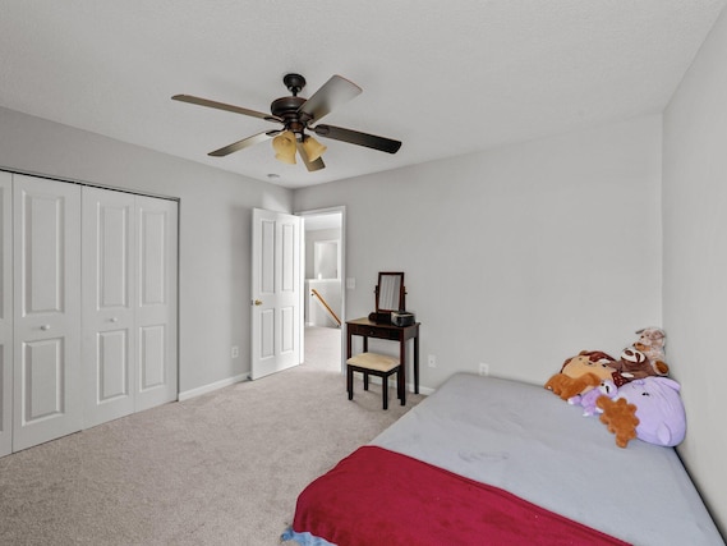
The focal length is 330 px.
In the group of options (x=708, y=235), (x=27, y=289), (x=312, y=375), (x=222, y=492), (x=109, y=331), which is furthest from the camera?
(x=312, y=375)

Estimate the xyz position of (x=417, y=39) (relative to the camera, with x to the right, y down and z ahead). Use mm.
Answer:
(257, -1130, 1576)

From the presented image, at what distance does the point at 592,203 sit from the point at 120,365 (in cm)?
420

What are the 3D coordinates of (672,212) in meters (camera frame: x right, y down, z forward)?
(1.92, -0.37, 2.06)

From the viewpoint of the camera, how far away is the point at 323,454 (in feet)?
7.51

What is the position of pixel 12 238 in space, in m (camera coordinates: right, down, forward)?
(-2.50, -0.25, 2.26)

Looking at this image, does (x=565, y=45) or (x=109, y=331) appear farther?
(x=109, y=331)

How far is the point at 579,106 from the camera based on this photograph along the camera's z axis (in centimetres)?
227

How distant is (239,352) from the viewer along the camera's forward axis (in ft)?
12.5

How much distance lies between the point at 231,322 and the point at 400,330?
1.97 meters

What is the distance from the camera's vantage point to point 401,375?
3095 mm

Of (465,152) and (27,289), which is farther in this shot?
(465,152)

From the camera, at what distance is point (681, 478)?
4.93 ft

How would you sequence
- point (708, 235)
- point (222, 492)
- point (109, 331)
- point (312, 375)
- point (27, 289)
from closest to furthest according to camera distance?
1. point (708, 235)
2. point (222, 492)
3. point (27, 289)
4. point (109, 331)
5. point (312, 375)

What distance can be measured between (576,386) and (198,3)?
3073 mm

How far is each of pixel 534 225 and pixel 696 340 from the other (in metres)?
1.41

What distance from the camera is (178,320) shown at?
325cm

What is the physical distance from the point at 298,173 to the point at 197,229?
1257 millimetres

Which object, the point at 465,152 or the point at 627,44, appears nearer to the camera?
the point at 627,44

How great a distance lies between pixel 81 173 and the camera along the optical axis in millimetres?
2563

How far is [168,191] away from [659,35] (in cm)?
368

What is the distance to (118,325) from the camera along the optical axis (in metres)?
2.84

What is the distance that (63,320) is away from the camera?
2.52 m
